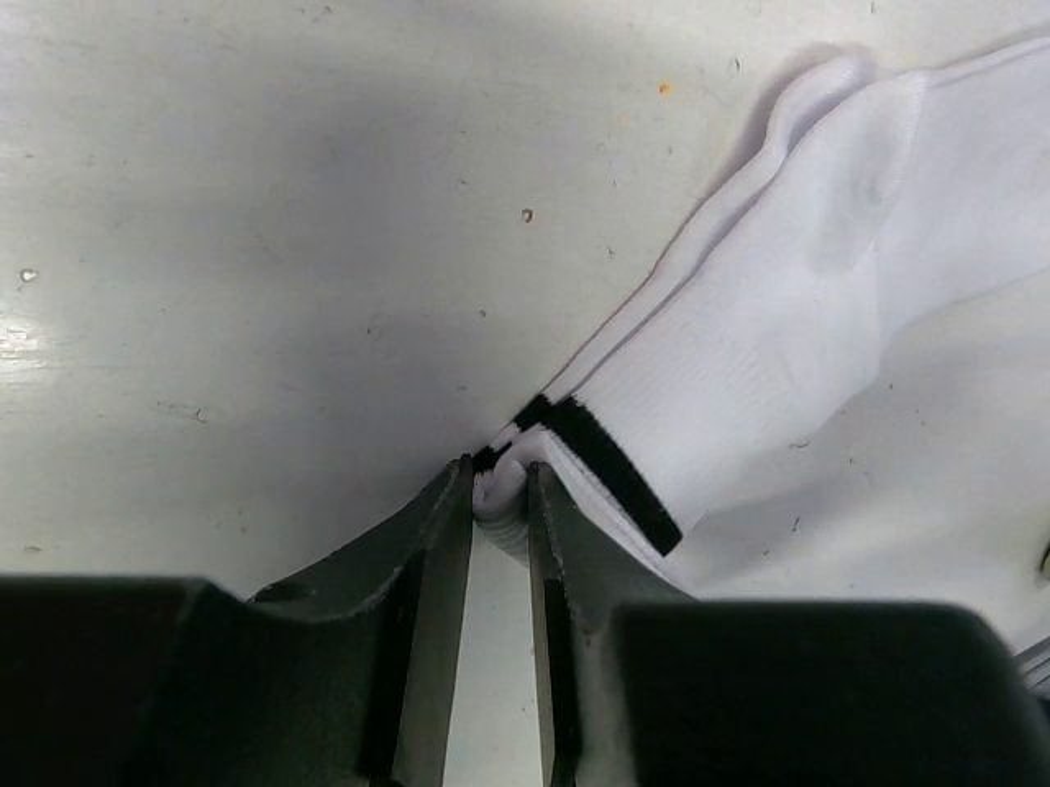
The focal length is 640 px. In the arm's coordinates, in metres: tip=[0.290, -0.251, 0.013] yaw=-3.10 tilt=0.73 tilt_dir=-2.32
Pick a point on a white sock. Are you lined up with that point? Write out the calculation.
White sock: at (906, 209)
Going straight down, the gripper lands at: (484, 463)
Error right in the image ≈ 0.141 m
Error up in the image ≈ 0.054 m
Image right, in the arm's axes = (cos(yaw), sin(yaw)) = (cos(-3.10), sin(-3.10)) = (-0.999, -0.042)
Image up, in the arm's axes = (-sin(yaw), cos(yaw)) = (0.042, -0.999)
Move = error right × image right + error up × image up = 0.141 × (-0.999, -0.042) + 0.054 × (0.042, -0.999) = (-0.139, -0.060) m
Target = tip + move = (0.290, -0.251) + (-0.139, -0.060) = (0.151, -0.311) m
Length of the move = √((-0.139)² + (-0.060)²) = 0.151 m
Lined up (within 0.02 m)? 0.151 ≥ 0.02, so no
